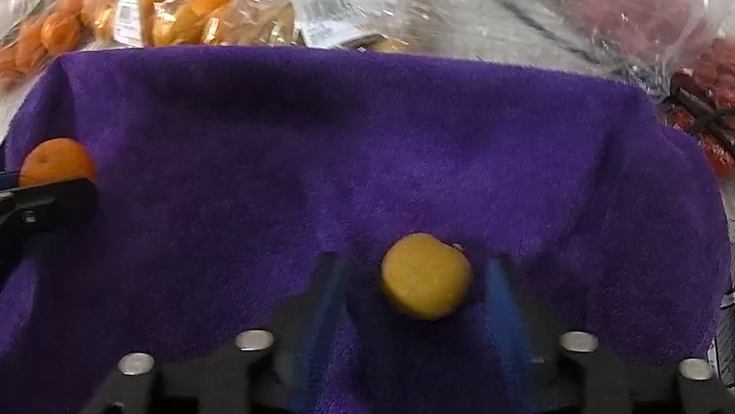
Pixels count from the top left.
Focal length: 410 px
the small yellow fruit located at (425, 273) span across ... 27 millimeters
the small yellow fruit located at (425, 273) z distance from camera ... 115 millimeters
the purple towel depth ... 165 millimeters
